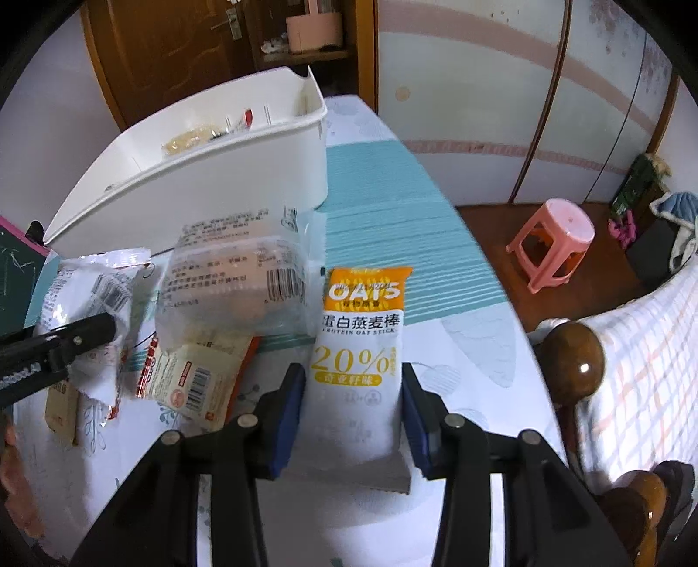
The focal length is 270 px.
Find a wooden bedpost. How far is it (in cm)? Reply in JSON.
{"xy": [571, 353], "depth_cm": 22.5}
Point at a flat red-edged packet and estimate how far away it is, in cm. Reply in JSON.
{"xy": [196, 384], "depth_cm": 12.8}
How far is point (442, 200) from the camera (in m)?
0.212
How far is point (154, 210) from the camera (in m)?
0.154
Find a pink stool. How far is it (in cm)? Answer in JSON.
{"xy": [554, 244], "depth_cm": 72.4}
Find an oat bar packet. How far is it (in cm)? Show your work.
Position in the image: (362, 362)
Edges: (310, 363), (400, 371)
Apparent size = sqrt((400 - 310)^2 + (371 - 363)^2) = 90 px
True size: about 3.8 cm
Depth = focal length * true size / apparent size = 270 * 3.8 / 90 = 11.4 cm
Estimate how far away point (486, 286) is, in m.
0.168
